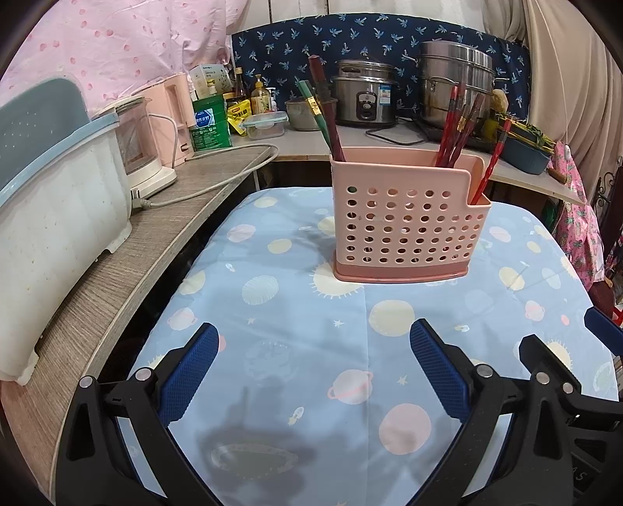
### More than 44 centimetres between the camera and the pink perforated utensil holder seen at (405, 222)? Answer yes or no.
No

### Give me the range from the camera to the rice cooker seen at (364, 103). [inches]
27.0 inches

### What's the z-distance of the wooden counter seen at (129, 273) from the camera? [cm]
23.2 centimetres

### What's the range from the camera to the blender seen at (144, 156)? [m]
0.452 metres

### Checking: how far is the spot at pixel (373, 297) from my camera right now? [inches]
10.4 inches

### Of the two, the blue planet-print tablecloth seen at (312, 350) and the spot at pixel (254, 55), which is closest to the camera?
The blue planet-print tablecloth seen at (312, 350)

